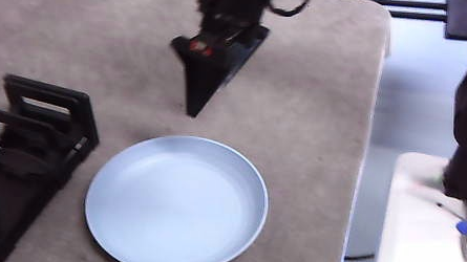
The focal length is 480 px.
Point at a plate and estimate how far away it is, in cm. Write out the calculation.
Location: (176, 204)
Endpoints: (85, 205), (267, 205)
Span in pixels = 267 − 85 = 182 px
Actual span ≈ 20.2 cm
Distance = focal length × actual span ÷ span in pixels = 480 × 20.2 ÷ 182 = 53.3 cm
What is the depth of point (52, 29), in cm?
81.7
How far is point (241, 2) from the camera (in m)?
0.45
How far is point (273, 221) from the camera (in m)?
0.53
